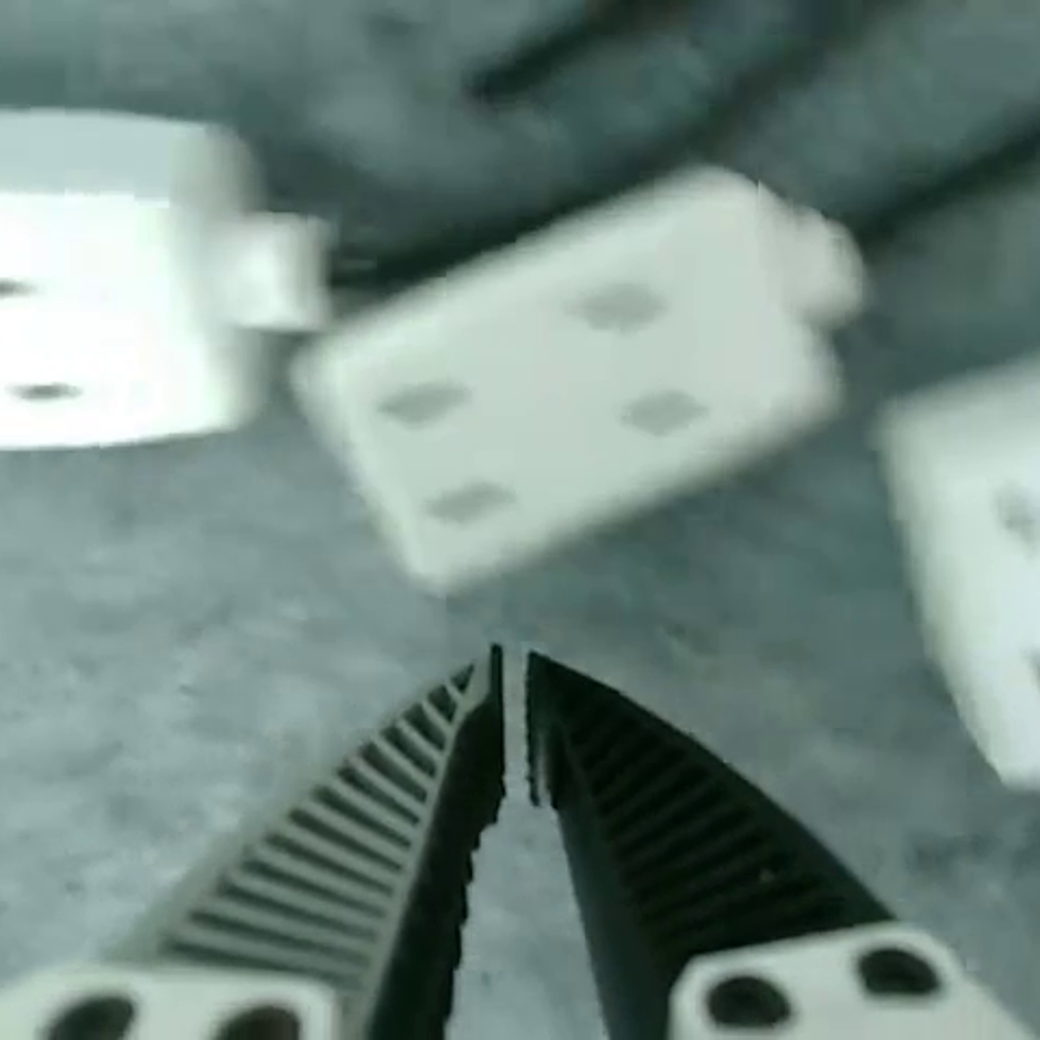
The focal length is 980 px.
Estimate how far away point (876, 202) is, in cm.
11.7
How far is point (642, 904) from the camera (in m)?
0.08
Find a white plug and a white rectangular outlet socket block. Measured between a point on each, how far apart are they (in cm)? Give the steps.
White plug: at (627, 356), depth ≈ 10.0 cm
White rectangular outlet socket block: at (107, 269), depth ≈ 9.1 cm
Offset across the image ≈ 4.8 cm
Depth offset = 10.0 - 9.1 = 0.9 cm
Total distance = √(offset across the image² + depth offset²) = √(4.8² + 0.9²) = 4.9 cm
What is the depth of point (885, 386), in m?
0.12
